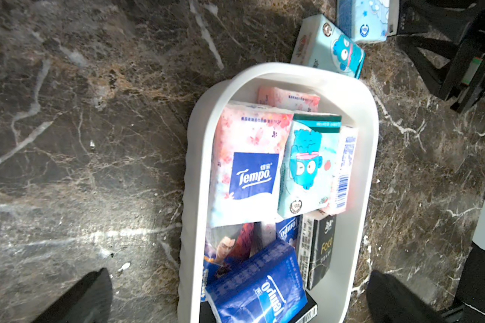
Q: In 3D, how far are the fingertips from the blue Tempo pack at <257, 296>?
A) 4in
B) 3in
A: A)
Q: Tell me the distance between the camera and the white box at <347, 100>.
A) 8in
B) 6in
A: A)
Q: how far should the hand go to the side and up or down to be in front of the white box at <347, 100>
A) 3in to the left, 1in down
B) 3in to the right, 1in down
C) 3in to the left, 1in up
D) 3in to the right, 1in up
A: D)
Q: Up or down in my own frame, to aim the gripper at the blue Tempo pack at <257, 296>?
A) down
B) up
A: A)
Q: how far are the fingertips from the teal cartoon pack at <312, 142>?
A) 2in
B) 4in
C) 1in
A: B)
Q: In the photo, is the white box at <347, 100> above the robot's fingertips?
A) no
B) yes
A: B)
